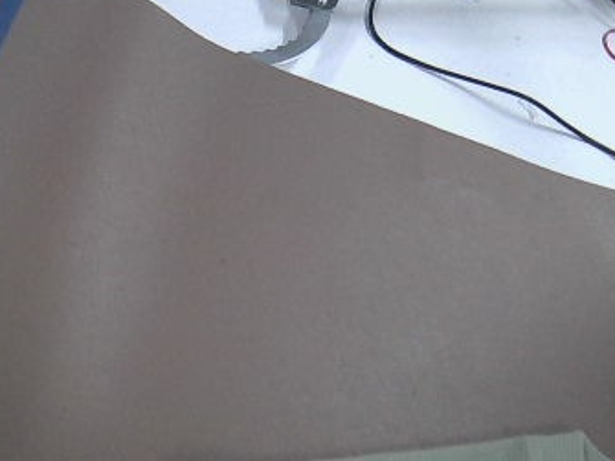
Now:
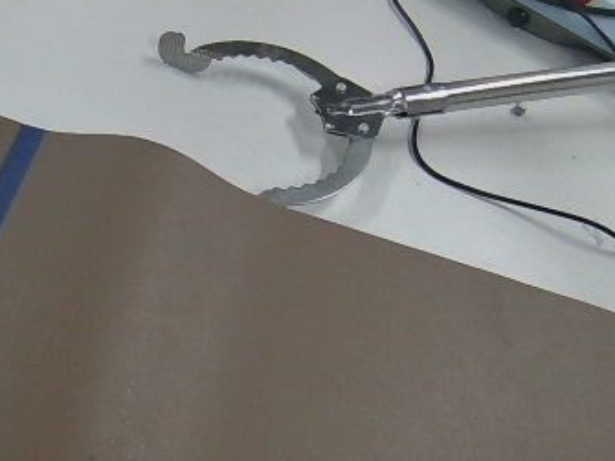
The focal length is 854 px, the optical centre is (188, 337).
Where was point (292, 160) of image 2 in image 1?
[257, 28]
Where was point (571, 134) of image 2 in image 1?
[517, 17]
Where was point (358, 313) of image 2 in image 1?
[298, 146]
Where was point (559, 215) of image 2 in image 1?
[497, 90]
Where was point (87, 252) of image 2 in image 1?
[70, 83]
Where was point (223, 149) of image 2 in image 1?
[194, 15]
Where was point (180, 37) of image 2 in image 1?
out of view
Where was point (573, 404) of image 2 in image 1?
[472, 228]
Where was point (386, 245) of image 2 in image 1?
[327, 91]
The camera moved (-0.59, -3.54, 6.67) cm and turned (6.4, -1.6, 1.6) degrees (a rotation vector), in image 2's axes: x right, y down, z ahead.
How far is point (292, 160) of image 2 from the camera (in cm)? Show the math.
Match in image 1: (257, 28)
Lens distortion: small
With the camera's turn undone = (257, 28) rotated by (-6.4, 1.6, -1.6) degrees = (271, 129)
Disparity in y = 129 − 160 = -31 px
Pixels from centre = 129 − 337 = -208 px
Depth = (focal length × move down − pixels from centre × move ahead) / disparity = (854 × (-3.54) − (-208) × 6.67) / (-31) = (-3023.16 − (-1387.36)) / (-31) = -1635.8 / (-31) = 52.8 cm
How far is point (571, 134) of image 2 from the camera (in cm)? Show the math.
Match in image 1: (517, 17)
Lens distortion: small
With the camera's turn undone = (517, 17) rotated by (-6.4, 1.6, -1.6) degrees = (525, 110)
Disparity in x = 525 − 571 = -46 px
Pixels from centre = 525 − 188 = 337 px
Depth = (focal length × move right − pixels from centre × move ahead) / disparity = (854 × (-0.59) − 337 × 6.67) / (-46) = (-503.86 − 2247.79) / (-46) = -2751.65 / (-46) = 59.8 cm
